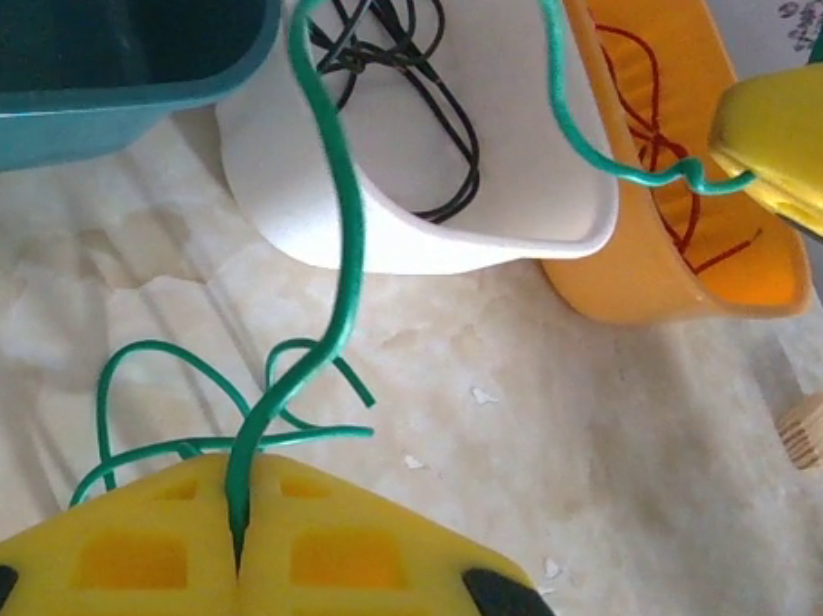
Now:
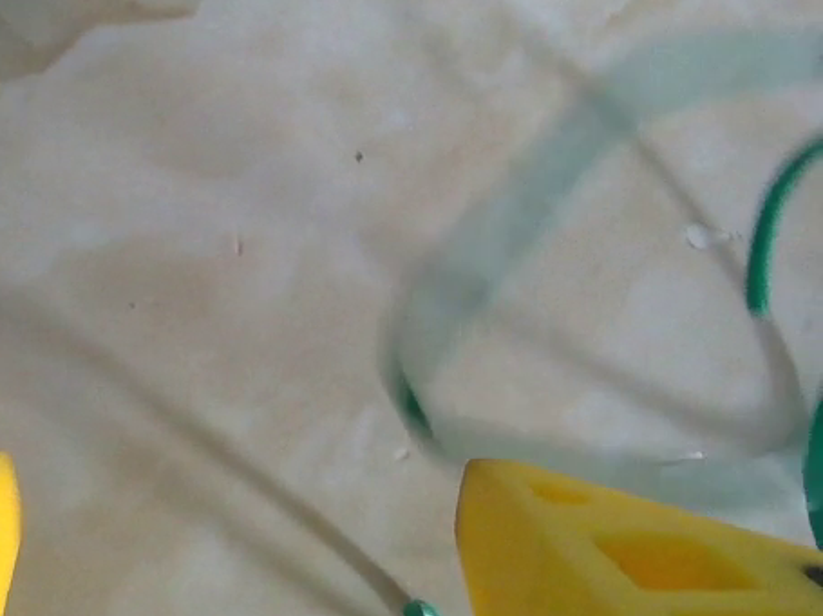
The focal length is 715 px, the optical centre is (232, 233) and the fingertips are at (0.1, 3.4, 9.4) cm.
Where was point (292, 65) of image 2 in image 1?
[244, 321]
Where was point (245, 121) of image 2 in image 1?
[218, 342]
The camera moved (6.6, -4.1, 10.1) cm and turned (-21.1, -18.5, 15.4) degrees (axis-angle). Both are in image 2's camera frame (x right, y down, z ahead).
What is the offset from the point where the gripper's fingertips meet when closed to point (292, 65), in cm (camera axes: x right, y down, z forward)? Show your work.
In image 1: (244, 321)
Lens distortion: small
With the camera's turn undone = (244, 321) rotated by (21.1, 18.5, -15.4) degrees = (476, 11)
Parallax in x = 476 - 292 = 184 px
Pixels from centre = 476 - 232 = 244 px
Depth = (focal length * move right - pixels from centre * move ahead) / parallax = (715 * 6.6 - 244 * 10.1) / 184 = (4719 - 2464.4) / 184 = 2254.6 / 184 = 12.3 cm
Right of the camera = (x - centre x) * depth / focal length = (292 - 232) * 12.3 / 715 = 1.0 cm
Down from the camera = (y - centre y) * depth / focal length = (65 - 233) * 12.3 / 715 = -2.9 cm
From the fingertips = (right, down, depth) - fingertips = (1.0, -2.9, 12.3) - (0.1, 3.4, 9.4) = (0.9, -6.3, 2.9) cm
Between the fingers? no
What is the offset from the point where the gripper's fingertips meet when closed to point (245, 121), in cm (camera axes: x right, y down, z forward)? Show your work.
In image 1: (218, 342)
Lens distortion: small
With the camera's turn undone = (218, 342) rotated by (21.1, 18.5, -15.4) degrees = (452, 42)
Parallax in x = 452 - 245 = 207 px
Pixels from centre = 452 - 232 = 220 px
Depth = (focal length * move right - pixels from centre * move ahead) / parallax = (715 * 6.6 - 220 * 10.1) / 207 = (4719 - 2222) / 207 = 2497 / 207 = 12.1 cm
Right of the camera = (x - centre x) * depth / focal length = (245 - 232) * 12.1 / 715 = 0.2 cm
Down from the camera = (y - centre y) * depth / focal length = (121 - 233) * 12.1 / 715 = -1.9 cm
From the fingertips = (right, down, depth) - fingertips = (0.2, -1.9, 12.1) - (0.1, 3.4, 9.4) = (0.1, -5.3, 2.7) cm
Between the fingers? no
